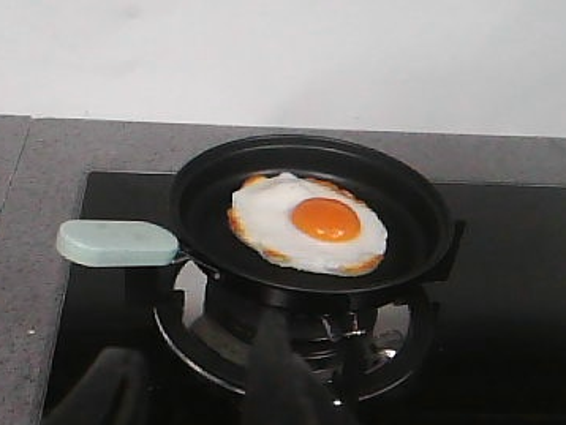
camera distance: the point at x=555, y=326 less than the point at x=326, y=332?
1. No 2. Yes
1
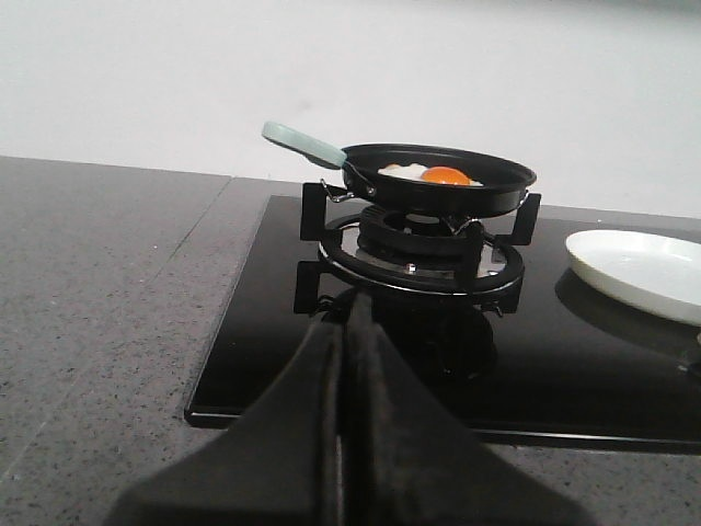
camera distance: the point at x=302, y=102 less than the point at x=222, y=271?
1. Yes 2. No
2
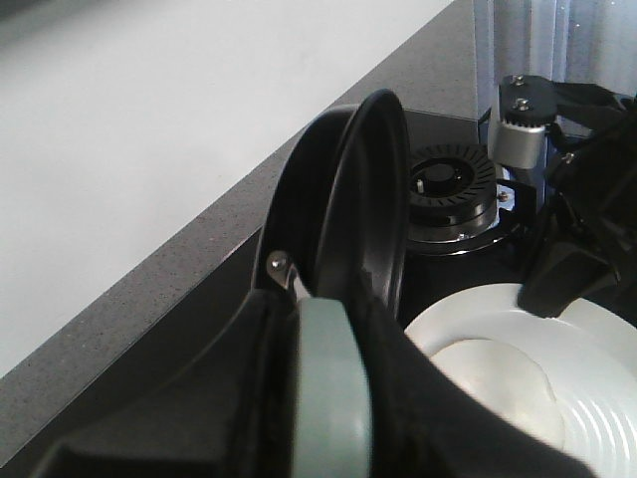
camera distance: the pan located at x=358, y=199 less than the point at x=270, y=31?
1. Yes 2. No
1
